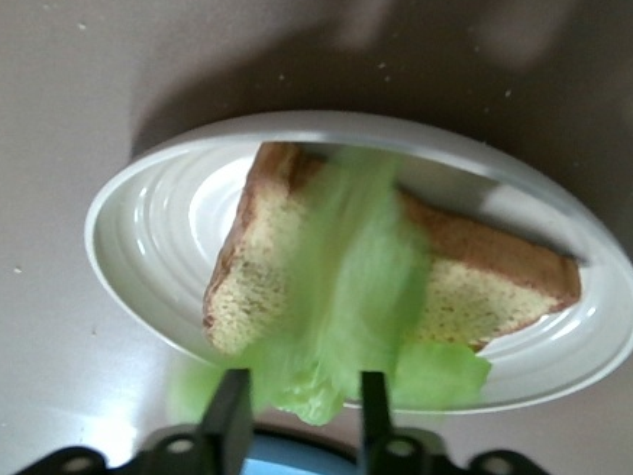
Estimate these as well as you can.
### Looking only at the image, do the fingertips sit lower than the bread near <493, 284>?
Yes.

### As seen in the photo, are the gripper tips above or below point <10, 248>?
The gripper tips appear below point <10, 248> in the photo.

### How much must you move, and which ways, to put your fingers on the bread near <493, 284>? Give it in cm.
Shift 6.0 centimetres right, 3.0 centimetres up and 2.3 centimetres forward.

